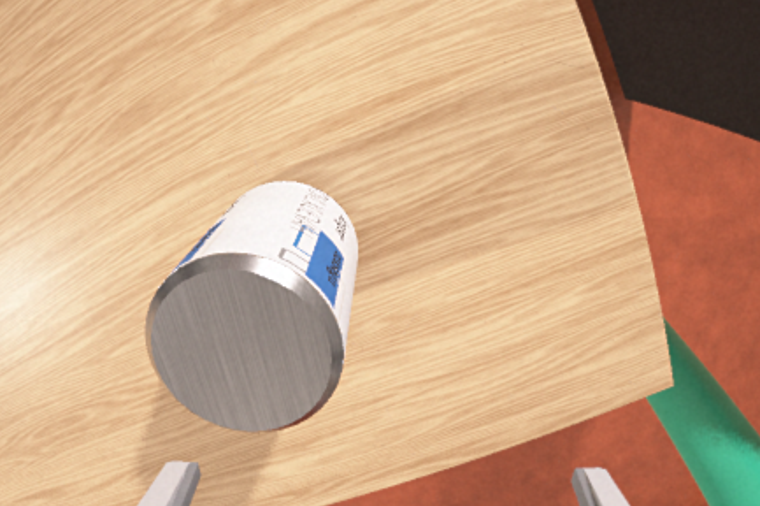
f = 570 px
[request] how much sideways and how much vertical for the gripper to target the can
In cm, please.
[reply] left by 4.3, up by 0.3
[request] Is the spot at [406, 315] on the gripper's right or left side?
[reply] right
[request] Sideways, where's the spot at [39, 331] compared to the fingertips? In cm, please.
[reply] left by 22.1
